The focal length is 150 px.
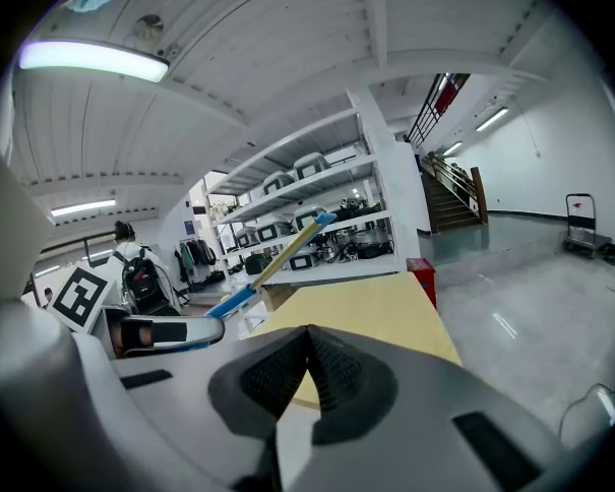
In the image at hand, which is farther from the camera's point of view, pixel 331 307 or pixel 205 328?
pixel 331 307

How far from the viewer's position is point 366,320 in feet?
1.343

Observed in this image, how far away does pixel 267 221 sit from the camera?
1.526 metres

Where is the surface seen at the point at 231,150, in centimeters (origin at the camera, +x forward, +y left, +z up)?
(208.5, 120.4, 150.2)

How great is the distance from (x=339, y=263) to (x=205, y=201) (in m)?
1.764

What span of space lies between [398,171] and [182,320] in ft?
5.591

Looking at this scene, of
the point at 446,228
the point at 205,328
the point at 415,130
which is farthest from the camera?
the point at 415,130

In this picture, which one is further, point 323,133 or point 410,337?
point 323,133

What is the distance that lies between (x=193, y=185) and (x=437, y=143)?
639.1 centimetres

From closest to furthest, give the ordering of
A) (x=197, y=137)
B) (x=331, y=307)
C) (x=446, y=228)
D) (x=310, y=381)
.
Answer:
1. (x=310, y=381)
2. (x=331, y=307)
3. (x=197, y=137)
4. (x=446, y=228)

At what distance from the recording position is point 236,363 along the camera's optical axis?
0.205 ft

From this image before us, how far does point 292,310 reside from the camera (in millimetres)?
616

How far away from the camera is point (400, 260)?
104.4cm

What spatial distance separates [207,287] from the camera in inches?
155.03

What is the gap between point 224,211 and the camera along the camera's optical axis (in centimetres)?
172.2

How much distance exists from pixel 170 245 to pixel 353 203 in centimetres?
472.9

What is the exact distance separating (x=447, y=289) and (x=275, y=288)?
2.042 metres

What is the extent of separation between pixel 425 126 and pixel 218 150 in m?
6.116

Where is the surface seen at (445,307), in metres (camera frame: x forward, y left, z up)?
(1.115, -1.333, -0.588)

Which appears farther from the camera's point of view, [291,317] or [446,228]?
[446,228]

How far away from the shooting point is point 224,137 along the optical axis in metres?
1.967

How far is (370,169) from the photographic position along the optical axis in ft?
4.274

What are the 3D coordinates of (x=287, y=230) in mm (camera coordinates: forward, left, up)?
(1598, 213, 165)
